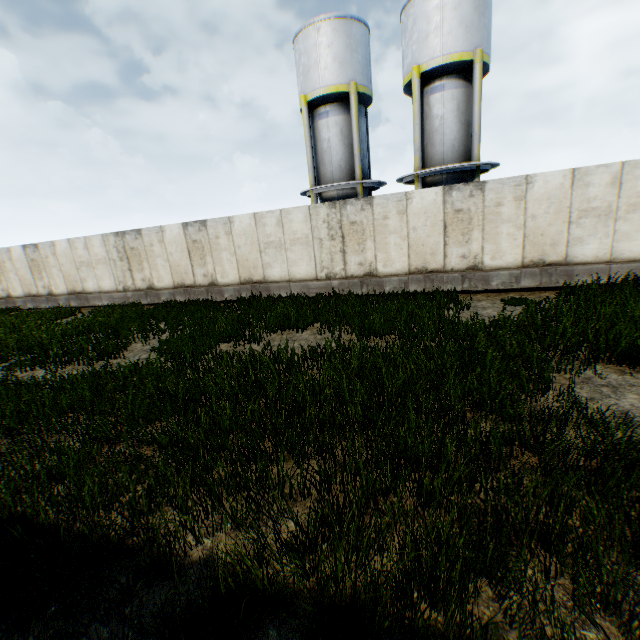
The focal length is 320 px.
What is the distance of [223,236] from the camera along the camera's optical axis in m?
14.0

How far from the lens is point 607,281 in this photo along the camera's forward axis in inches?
400

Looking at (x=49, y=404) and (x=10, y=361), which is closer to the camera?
(x=49, y=404)

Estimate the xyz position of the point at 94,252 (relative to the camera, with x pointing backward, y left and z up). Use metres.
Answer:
(-16.48, 11.62, 3.48)

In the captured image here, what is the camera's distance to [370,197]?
1172cm

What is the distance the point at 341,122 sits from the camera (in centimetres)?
1700

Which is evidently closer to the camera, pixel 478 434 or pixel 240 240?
pixel 478 434

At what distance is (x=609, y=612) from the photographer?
213 cm

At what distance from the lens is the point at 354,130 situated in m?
16.7

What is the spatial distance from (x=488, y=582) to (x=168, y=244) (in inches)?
633

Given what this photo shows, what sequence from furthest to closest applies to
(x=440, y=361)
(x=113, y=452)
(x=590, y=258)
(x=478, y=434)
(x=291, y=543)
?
1. (x=590, y=258)
2. (x=440, y=361)
3. (x=113, y=452)
4. (x=478, y=434)
5. (x=291, y=543)

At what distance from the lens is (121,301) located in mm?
16812

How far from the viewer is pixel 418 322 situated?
820 cm

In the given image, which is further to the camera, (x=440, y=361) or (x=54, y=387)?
(x=54, y=387)

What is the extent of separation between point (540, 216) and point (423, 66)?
9996 millimetres

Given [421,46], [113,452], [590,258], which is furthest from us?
[421,46]

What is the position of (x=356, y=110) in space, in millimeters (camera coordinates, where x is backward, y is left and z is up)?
(-16406, -1871, 10741)

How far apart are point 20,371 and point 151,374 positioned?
4889 mm

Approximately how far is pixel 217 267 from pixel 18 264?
13394 mm

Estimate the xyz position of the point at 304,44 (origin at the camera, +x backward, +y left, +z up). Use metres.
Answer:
(-16.19, 0.78, 13.94)

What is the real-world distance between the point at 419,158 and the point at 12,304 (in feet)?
82.6

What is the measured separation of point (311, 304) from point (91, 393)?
673 cm

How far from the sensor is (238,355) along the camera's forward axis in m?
6.80
